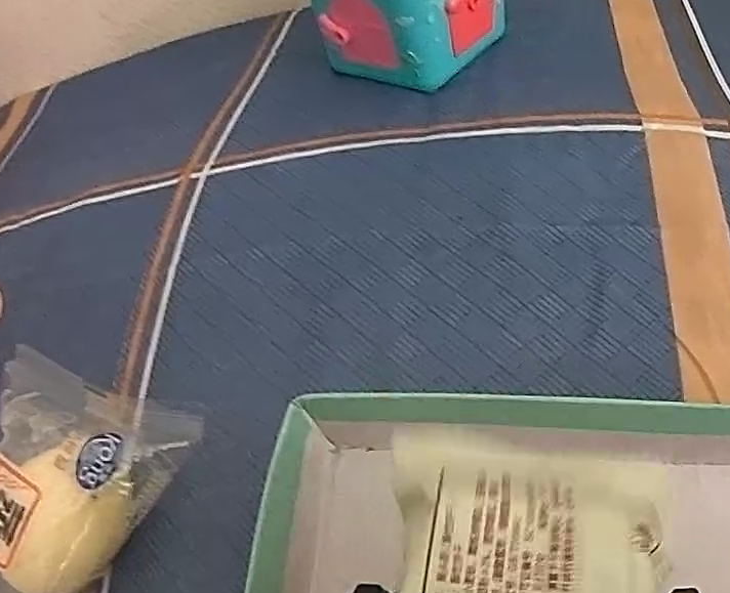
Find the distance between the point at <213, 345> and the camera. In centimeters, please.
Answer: roughly 23.2 cm
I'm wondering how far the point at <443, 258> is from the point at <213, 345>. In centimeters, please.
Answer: roughly 9.0 cm
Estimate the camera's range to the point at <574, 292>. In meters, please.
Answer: roughly 0.205 m
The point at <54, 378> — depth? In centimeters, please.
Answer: roughly 19.5 cm
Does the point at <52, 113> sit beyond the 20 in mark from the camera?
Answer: no
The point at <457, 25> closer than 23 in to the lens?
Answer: yes
